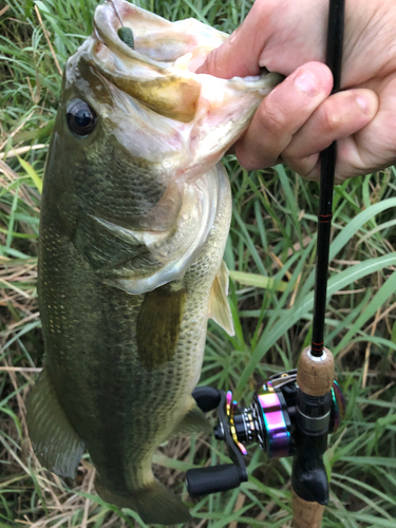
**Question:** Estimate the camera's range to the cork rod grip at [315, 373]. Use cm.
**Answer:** 39.3

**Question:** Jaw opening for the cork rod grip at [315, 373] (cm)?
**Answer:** 2.4

